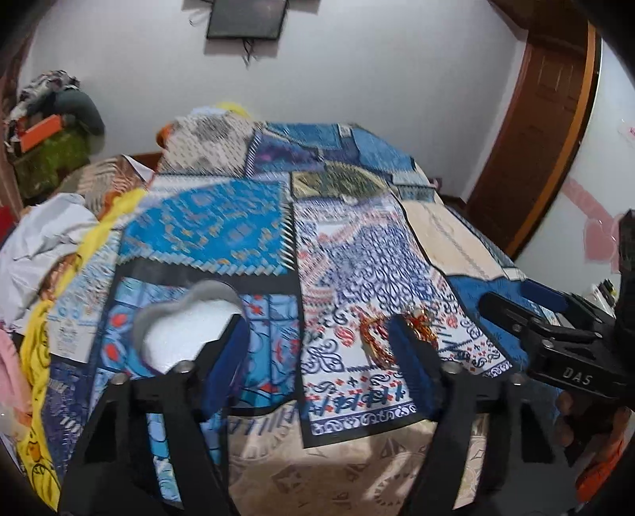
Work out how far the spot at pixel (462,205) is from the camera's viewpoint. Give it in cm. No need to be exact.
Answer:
205 cm
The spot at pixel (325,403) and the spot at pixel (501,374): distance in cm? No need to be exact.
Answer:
14 cm
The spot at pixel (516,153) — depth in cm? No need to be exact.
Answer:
130 cm
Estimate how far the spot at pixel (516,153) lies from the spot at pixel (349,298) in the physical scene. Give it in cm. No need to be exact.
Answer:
205 cm
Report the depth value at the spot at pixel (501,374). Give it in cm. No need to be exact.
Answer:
13 cm
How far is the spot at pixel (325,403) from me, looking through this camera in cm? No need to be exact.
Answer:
13 cm
